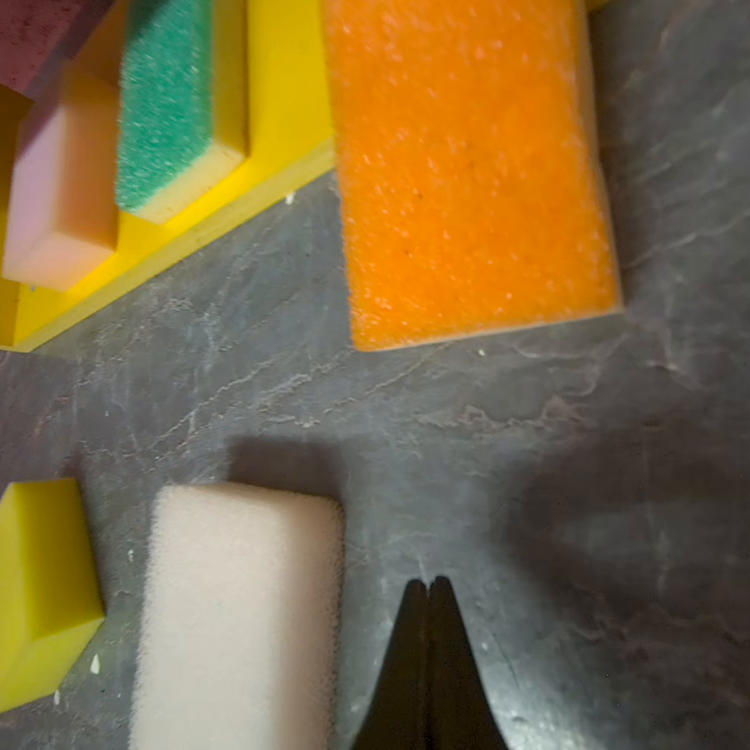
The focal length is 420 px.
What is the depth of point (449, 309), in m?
0.104
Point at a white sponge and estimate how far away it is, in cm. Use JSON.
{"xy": [243, 574], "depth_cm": 12.2}
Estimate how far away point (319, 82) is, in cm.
15.7
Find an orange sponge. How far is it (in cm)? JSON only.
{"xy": [459, 82], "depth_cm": 10.3}
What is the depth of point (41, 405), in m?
0.300
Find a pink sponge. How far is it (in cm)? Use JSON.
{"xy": [60, 240], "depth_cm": 21.8}
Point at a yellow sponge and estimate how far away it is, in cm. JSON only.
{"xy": [39, 607], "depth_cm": 19.8}
